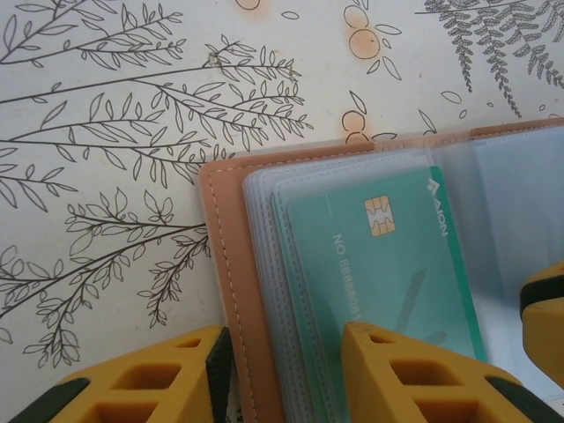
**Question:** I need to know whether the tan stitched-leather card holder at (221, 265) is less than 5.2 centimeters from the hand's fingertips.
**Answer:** yes

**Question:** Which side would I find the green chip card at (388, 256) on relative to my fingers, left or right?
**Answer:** right

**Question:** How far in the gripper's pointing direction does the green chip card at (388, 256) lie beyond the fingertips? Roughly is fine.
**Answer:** About 2 centimeters along the axis.

